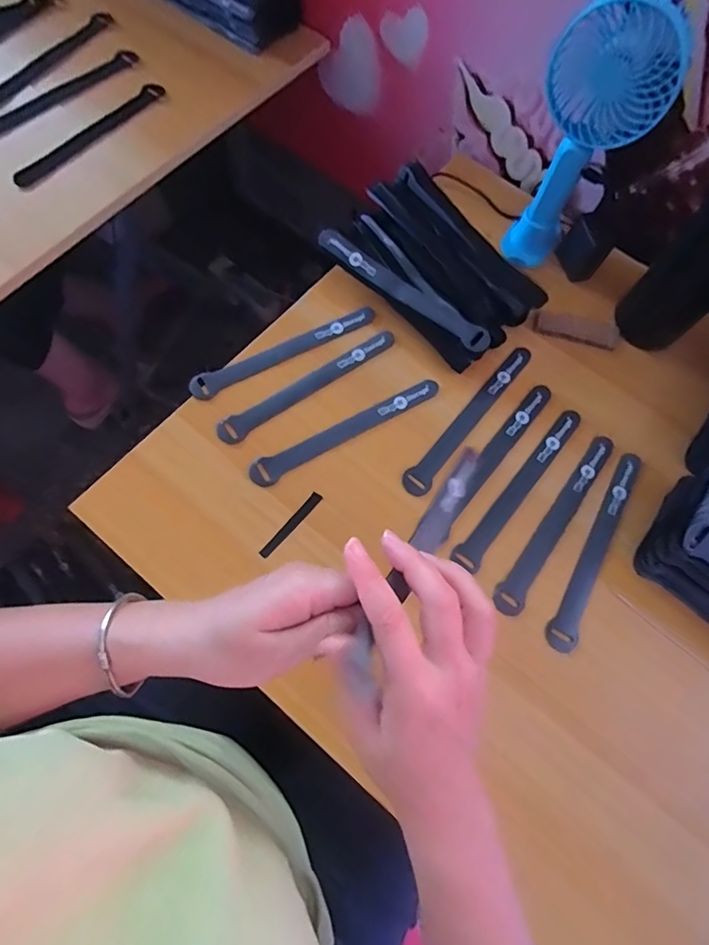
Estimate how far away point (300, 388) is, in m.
0.45
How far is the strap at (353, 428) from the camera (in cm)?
44.0
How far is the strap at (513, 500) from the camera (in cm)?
43.1
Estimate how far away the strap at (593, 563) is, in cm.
41.7
